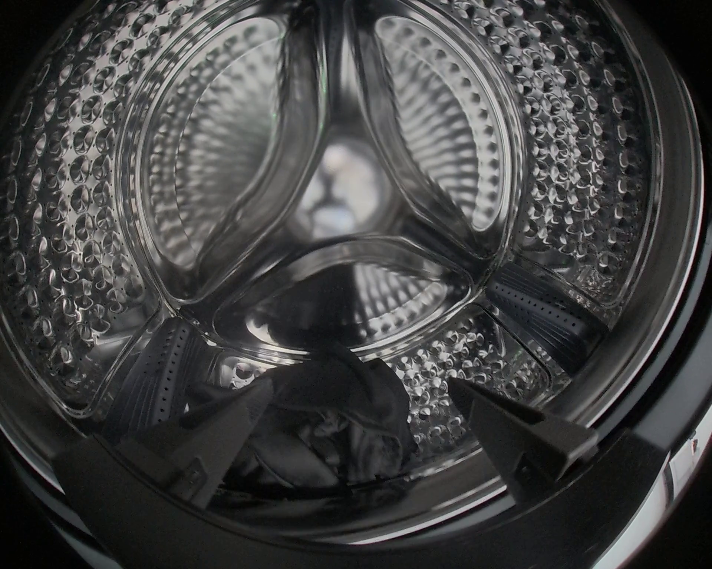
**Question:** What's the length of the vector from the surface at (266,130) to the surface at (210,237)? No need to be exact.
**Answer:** 113 millimetres.

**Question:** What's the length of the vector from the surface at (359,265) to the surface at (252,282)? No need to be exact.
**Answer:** 118 millimetres.

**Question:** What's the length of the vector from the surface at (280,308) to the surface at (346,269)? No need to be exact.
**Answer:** 97 millimetres.

